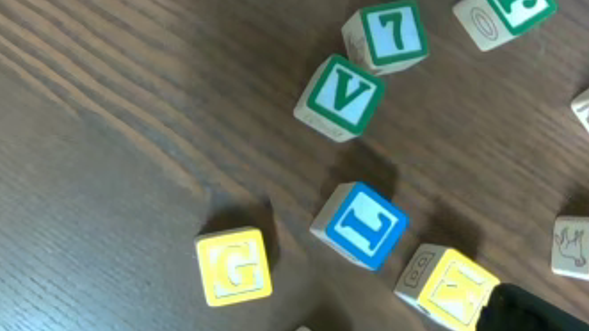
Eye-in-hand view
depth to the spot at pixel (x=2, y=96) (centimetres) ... 27.6
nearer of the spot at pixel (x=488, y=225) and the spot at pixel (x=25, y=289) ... spot at pixel (x=25, y=289)
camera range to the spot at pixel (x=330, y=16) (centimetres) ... 31.4
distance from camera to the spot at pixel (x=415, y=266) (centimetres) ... 30.4
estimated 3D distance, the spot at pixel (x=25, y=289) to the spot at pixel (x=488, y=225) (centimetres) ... 23.8
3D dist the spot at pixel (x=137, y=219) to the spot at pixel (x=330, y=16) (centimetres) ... 14.8
